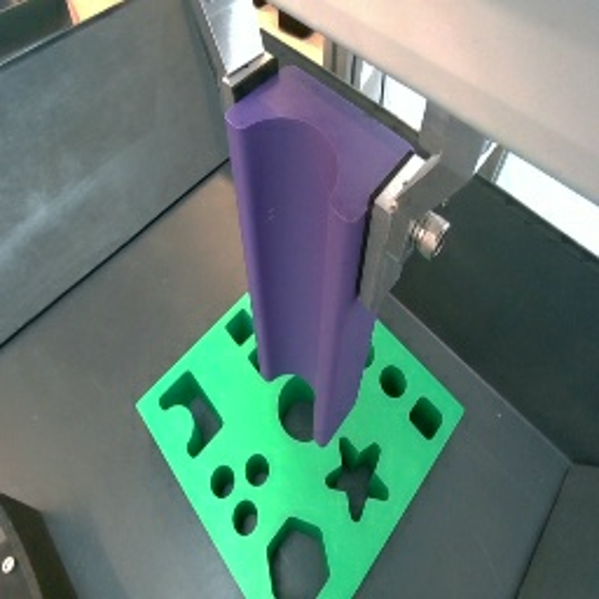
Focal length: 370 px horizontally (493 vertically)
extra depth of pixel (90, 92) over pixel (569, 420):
12.1 cm
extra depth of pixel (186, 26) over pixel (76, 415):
13.1 cm
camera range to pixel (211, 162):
56.1 cm
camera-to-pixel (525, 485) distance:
35.7 cm
